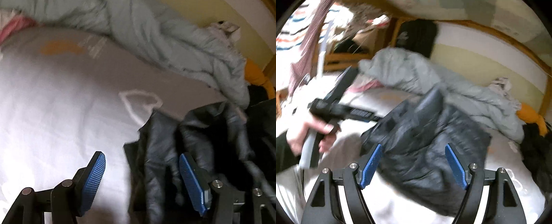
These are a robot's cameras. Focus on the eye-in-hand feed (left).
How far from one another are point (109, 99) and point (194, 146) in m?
0.213

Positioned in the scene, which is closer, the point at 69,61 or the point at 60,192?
the point at 60,192

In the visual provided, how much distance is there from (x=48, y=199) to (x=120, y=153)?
15.8 centimetres

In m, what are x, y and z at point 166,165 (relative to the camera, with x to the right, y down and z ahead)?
(0.026, 0.049, 0.127)

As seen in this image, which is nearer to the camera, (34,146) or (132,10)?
(34,146)

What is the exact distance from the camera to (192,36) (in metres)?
0.573

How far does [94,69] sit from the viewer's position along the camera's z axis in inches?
13.96

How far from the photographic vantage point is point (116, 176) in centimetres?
18.3

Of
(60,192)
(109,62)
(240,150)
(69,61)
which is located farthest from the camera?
(109,62)

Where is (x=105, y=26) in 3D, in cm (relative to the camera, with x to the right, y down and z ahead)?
(-13.2, -34.2, 51.3)

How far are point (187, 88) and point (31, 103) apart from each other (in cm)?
50.8

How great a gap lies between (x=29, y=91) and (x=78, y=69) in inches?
5.51

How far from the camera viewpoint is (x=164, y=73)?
54.3 centimetres

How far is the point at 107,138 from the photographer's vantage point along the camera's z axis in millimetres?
225

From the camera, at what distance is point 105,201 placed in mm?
150

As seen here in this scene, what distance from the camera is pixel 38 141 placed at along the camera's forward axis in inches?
6.32

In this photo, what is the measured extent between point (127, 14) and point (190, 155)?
529mm

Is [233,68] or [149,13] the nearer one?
[149,13]

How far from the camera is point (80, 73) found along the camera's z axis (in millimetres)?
314

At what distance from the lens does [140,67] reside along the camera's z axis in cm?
48.8

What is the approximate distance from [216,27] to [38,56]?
97.4 cm

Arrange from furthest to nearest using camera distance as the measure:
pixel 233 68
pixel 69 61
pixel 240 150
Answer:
pixel 233 68 → pixel 69 61 → pixel 240 150

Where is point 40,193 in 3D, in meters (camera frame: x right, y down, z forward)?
(-0.058, 0.048, 0.063)
